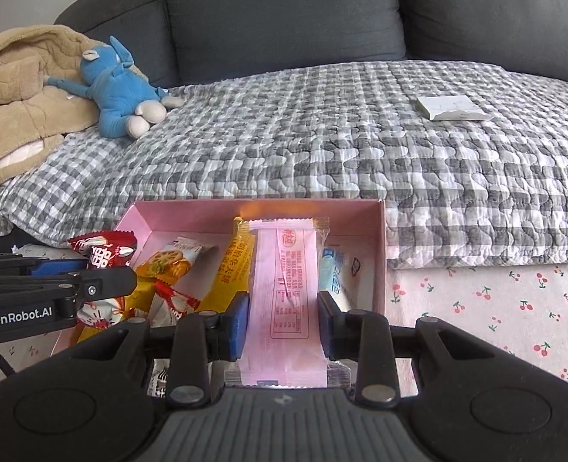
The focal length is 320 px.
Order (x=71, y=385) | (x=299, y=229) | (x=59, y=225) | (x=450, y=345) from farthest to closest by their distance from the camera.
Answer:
1. (x=59, y=225)
2. (x=299, y=229)
3. (x=450, y=345)
4. (x=71, y=385)

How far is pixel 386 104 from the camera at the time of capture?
40.7cm

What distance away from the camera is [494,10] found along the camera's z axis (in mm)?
489

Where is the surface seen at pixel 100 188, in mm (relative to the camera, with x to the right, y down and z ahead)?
(-262, -59, 409)

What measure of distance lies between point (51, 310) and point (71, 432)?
0.094 metres

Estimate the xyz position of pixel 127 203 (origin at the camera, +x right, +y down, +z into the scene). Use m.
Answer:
(-0.195, -0.033, 0.372)

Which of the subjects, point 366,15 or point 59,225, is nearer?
point 59,225

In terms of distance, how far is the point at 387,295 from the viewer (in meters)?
0.267

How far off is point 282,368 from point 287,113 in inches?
16.23

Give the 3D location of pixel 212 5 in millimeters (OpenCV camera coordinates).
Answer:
(-172, -546, 634)

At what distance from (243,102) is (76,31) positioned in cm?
74.4

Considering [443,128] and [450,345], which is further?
[443,128]

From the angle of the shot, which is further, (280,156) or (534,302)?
(280,156)

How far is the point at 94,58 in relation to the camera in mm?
593

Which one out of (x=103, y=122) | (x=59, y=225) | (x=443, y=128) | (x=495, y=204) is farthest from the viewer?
(x=103, y=122)

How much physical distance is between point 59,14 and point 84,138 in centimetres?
75.4

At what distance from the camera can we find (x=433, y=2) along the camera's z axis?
1.771ft

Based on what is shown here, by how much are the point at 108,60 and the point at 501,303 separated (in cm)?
85.8

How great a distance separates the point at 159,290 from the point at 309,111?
32.6 centimetres

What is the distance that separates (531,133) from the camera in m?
0.294

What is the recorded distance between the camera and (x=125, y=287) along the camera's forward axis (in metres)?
0.177

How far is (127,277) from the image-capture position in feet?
0.592

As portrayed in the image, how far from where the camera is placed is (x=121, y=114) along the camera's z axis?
0.591 metres
